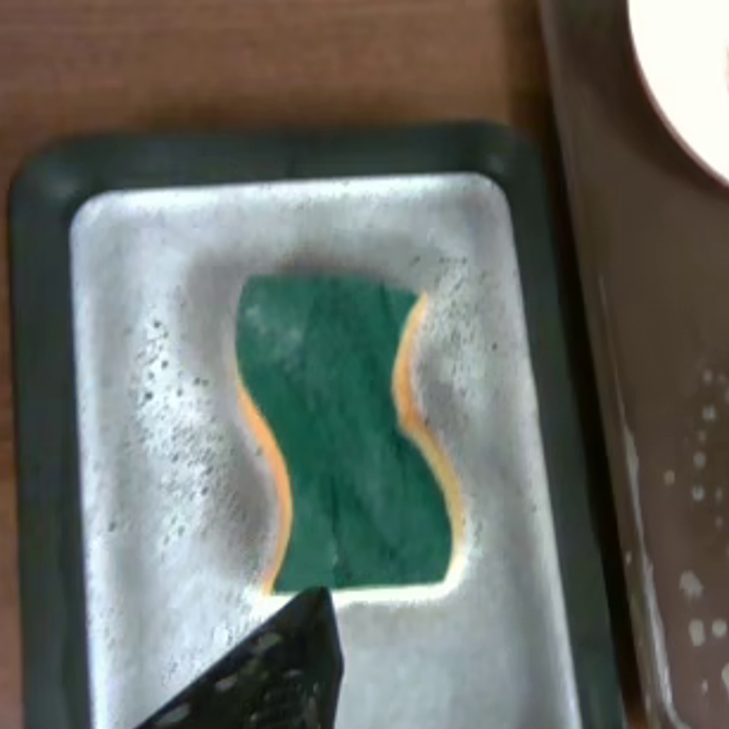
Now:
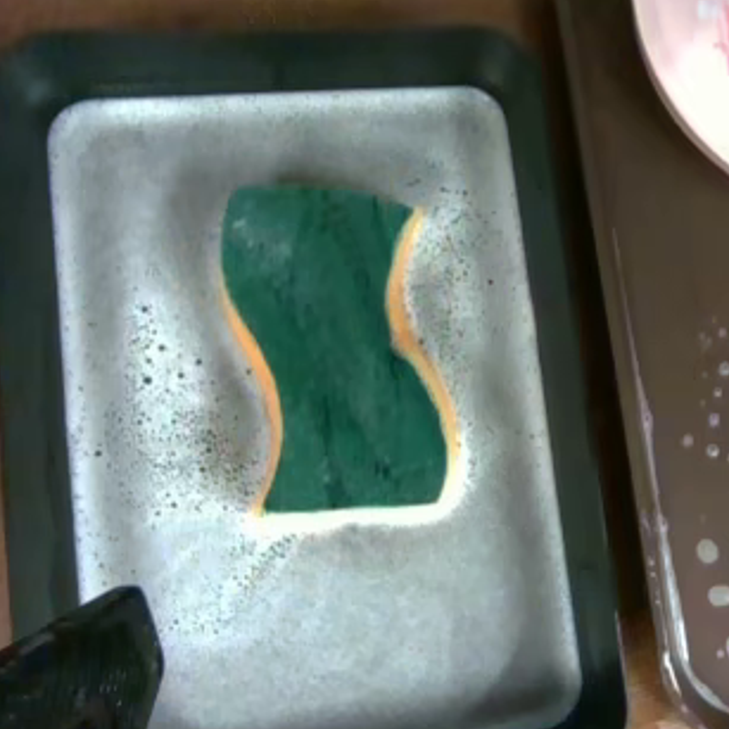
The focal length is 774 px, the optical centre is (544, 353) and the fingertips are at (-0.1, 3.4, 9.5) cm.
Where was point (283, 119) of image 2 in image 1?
[296, 206]
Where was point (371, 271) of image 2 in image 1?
[378, 356]
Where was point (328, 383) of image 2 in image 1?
[337, 465]
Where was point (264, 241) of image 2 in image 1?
[276, 327]
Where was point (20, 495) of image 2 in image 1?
[35, 575]
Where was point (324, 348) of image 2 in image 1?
[332, 431]
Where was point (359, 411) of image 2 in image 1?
[366, 493]
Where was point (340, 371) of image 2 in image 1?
[348, 453]
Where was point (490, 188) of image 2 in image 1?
[492, 262]
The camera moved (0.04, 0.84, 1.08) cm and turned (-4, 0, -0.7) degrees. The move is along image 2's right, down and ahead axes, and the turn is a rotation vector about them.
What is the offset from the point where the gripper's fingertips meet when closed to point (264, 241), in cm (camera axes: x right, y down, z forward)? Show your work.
Match in image 1: (276, 327)
Lens distortion: small
Without the rotation = (276, 327) rotated by (4, 0, 0.7) degrees = (275, 269)
Shift in y = 269 - 241 = 28 px
Pixels from centre = 269 - 353 = -84 px
Depth = (focal length * move down - pixels from centre * move ahead) / shift = (774 * 0.84 - (-84) * 1.08) / 28 = (650.16 - (-90.72)) / 28 = 740.88 / 28 = 26.5 cm
Right of the camera = (x - centre x) * depth / focal length = (264 - 544) * 26.5 / 774 = -9.6 cm
Down from the camera = (y - centre y) * depth / focal length = (241 - 353) * 26.5 / 774 = -3.8 cm
From the fingertips = (right, down, depth) - fingertips = (-9.6, -3.8, 26.5) - (-0.1, 3.4, 9.5) = (-9.5, -7.2, 17.0) cm
Between the fingers? no
